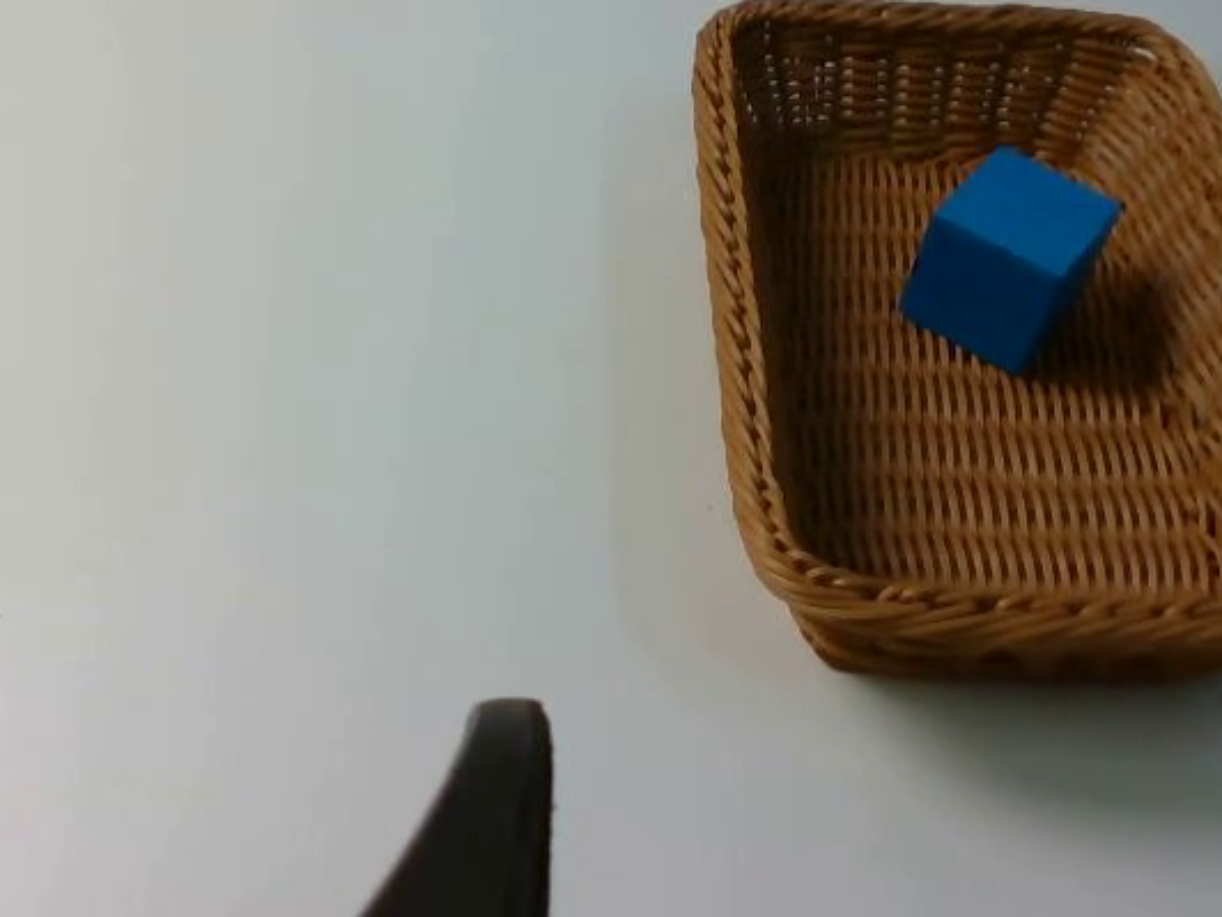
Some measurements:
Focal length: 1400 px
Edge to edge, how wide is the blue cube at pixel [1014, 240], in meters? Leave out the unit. 0.054
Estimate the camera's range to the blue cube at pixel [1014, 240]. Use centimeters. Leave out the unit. 49.1
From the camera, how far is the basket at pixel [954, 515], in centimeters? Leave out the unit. 47.7
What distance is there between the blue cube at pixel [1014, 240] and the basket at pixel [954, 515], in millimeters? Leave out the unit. 99
